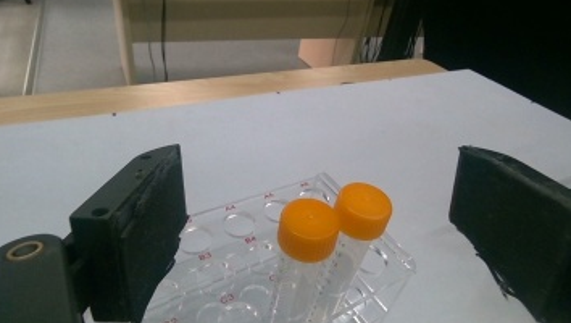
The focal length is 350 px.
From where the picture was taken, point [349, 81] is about 57.4 centimetres away.
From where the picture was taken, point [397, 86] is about 53.4 centimetres away.
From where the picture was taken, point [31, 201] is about 26.2 centimetres away.
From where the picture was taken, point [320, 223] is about 11.9 centimetres away.
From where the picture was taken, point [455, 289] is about 25.3 centimetres away.
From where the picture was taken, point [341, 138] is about 39.3 centimetres away.
